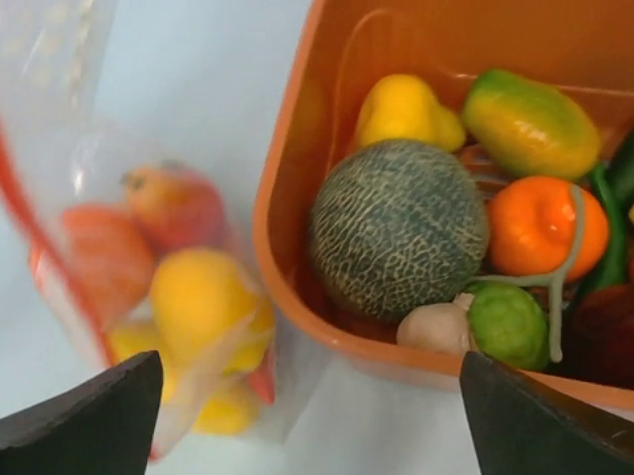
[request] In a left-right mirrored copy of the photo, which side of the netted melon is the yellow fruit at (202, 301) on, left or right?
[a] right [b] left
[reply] a
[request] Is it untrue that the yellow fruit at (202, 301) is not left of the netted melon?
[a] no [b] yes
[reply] b
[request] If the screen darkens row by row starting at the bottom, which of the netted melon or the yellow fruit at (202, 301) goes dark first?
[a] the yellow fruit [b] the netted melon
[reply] a
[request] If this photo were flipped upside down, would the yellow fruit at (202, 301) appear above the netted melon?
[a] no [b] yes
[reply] b
